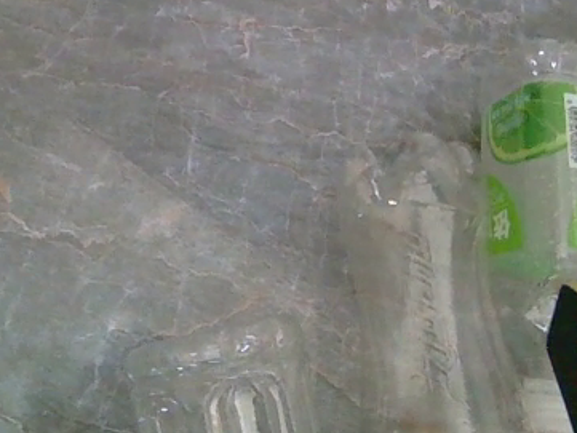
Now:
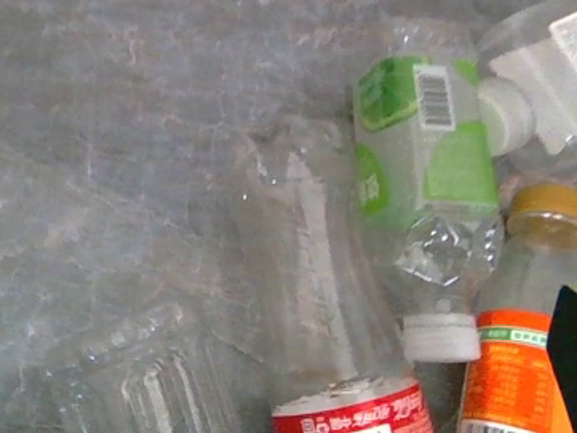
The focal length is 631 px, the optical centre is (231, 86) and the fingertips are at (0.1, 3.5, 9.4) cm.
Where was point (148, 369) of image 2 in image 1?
[241, 392]
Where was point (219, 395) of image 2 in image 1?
out of view
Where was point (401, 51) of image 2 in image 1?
[550, 77]
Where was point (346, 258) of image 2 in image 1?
[470, 300]
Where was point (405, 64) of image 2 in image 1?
[554, 92]
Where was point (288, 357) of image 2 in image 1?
[387, 401]
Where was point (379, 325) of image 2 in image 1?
[504, 384]
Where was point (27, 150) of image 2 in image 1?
[128, 134]
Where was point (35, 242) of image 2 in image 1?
[126, 231]
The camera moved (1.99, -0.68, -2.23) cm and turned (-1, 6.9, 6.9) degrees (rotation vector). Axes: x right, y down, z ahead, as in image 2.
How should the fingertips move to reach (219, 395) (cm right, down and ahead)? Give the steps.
In image 1: out of view, so can't triangulate
Depth by eye ≈ 27.7 cm
Right of the camera = (x − centre x) × depth / focal length = (219 − 231) × 27.7 / 631 = -0.5 cm
Down from the camera = (y − centre y) × depth / focal length = (395 − 86) × 27.7 / 631 = 13.6 cm
From the fingertips = (right, down, depth) − fingertips = (-0.5, 13.6, 27.7) − (0.1, 3.5, 9.4) = (-0.6, 10.1, 18.3) cm
Between the fingers? no
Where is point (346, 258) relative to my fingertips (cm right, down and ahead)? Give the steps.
In image 1: (470, 300)
Lens distortion: small
Without the rotation = (470, 300) rotated by (1, -6.9, -6.9) degrees = (408, 255)
Shift in x = 408 − 346 = 62 px
Pixels from centre = 408 − 231 = 177 px
Depth = (focal length × move right − pixels from centre × move ahead) / shift = (631 × 1.99 − 177 × (-2.23)) / 62 = (1255.69 − (-394.71)) / 62 = 1650.4 / 62 = 26.6 cm
Right of the camera = (x − centre x) × depth / focal length = (346 − 231) × 26.6 / 631 = 4.8 cm
Down from the camera = (y − centre y) × depth / focal length = (258 − 86) × 26.6 / 631 = 7.3 cm
From the fingertips = (right, down, depth) − fingertips = (4.8, 7.3, 26.6) − (0.1, 3.5, 9.4) = (4.7, 3.8, 17.2) cm
Between the fingers? no
